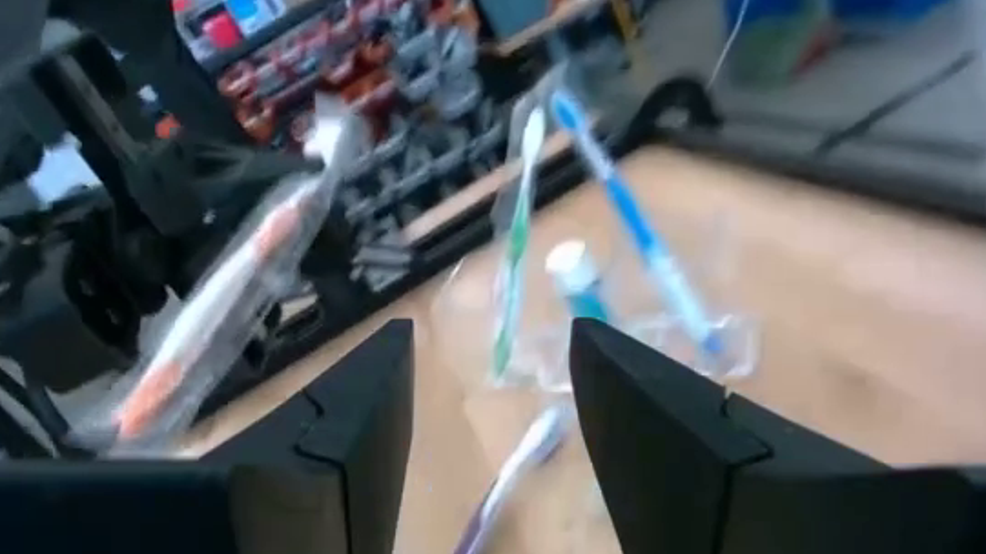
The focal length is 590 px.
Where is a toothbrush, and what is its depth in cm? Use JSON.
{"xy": [511, 276], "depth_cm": 40.4}
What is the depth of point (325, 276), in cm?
61.4
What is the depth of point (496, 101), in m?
2.24
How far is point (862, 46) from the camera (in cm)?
241.4
